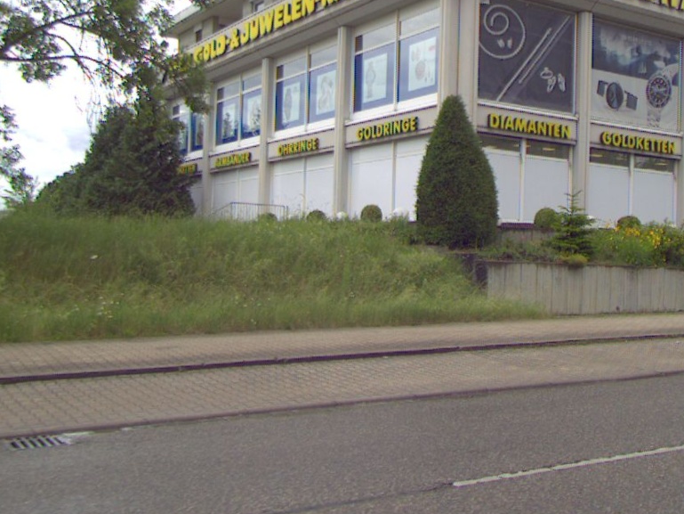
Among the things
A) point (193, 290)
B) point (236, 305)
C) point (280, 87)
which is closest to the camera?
point (236, 305)

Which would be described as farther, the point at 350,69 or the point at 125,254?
the point at 350,69

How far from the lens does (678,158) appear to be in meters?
31.5

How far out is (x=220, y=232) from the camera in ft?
61.5

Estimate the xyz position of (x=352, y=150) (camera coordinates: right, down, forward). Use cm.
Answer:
(41, -364, 3134)

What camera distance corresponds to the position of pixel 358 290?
718 inches

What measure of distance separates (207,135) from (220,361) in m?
32.4

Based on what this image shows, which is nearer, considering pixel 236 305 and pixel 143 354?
pixel 143 354

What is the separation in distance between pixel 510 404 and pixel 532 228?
1463 centimetres

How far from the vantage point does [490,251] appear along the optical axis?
20.4 meters

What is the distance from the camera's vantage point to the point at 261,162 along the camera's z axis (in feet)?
121

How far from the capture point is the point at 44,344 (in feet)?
38.8

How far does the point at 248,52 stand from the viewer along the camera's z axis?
37.6m

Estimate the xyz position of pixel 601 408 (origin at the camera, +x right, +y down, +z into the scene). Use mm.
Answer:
(2524, 1413, 8491)

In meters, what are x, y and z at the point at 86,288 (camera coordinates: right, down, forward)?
(-4.59, 0.54, 15.89)

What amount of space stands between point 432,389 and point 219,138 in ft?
109

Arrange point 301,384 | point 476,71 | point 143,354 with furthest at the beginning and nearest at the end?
point 476,71 → point 143,354 → point 301,384

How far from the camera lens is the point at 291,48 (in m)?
35.6

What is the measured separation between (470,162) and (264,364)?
11627 millimetres

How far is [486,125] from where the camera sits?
26807 millimetres

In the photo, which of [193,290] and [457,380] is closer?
[457,380]

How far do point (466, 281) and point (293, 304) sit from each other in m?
5.67

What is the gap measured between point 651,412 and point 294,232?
11896 millimetres
